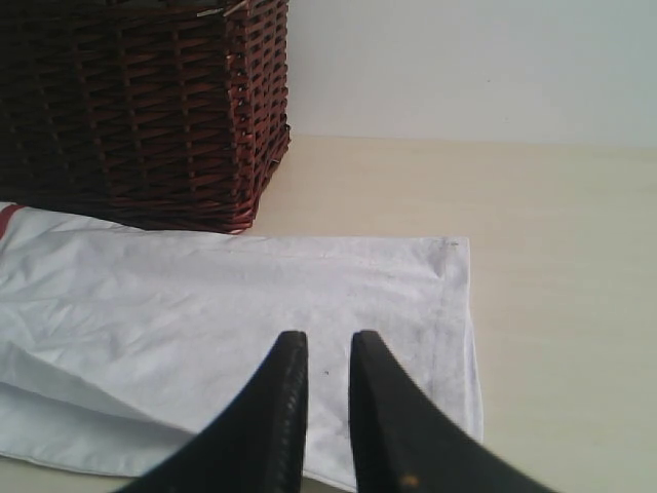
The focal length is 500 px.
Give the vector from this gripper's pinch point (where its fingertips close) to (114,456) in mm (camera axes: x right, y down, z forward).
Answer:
(-120, 98, 168)

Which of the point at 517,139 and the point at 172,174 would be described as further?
the point at 517,139

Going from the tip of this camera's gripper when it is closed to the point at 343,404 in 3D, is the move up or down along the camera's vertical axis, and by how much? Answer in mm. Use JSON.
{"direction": "down", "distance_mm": 79}

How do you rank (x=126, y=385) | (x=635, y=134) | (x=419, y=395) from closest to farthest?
(x=419, y=395), (x=126, y=385), (x=635, y=134)

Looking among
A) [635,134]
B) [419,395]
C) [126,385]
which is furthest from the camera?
[635,134]

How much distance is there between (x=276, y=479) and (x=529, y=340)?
1.117 feet

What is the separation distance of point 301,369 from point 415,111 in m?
0.585

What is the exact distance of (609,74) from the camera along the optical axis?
1.925 feet

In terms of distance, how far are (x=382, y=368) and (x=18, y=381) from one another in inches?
12.52

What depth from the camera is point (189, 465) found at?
0.217 ft

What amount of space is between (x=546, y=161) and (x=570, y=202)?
3.75 inches

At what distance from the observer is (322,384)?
332 millimetres

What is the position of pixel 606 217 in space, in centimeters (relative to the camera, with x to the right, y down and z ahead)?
(27.4, -1.0, 50.1)

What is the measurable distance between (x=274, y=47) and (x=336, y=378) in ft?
1.096

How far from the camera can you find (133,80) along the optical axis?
1.324 feet

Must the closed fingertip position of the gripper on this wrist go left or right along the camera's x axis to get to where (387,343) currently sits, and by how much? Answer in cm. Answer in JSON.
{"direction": "right", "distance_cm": 4.4}

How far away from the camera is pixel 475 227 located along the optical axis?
48.6cm

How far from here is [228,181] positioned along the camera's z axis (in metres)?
0.453

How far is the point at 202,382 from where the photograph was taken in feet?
1.092

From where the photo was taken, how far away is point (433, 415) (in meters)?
0.081

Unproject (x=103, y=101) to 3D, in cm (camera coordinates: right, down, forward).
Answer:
(-18.3, -10.3, 41.6)

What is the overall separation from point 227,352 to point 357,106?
0.399 metres

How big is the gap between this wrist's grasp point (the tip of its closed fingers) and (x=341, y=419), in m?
0.208

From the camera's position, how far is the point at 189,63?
0.393 m

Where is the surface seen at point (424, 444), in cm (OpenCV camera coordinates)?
(1.4, 3.1, 7.2)
